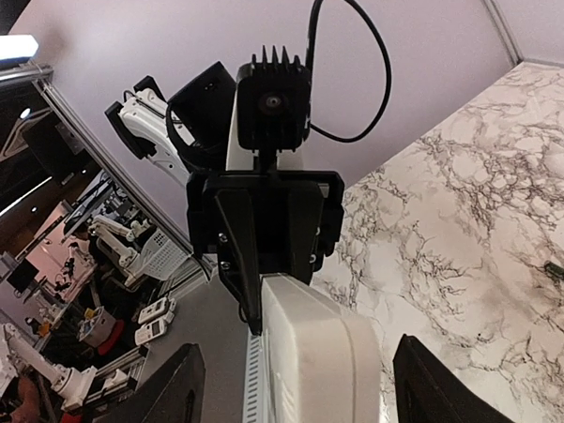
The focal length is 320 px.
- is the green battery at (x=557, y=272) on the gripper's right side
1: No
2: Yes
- 2
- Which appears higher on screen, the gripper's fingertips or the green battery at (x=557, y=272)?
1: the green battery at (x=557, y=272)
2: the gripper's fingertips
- 1
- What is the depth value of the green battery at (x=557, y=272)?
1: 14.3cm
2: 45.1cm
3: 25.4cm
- 3
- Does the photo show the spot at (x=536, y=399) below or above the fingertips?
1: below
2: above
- 1
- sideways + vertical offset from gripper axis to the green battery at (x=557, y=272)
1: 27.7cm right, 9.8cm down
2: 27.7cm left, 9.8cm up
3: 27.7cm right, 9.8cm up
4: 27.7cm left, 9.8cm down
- 1
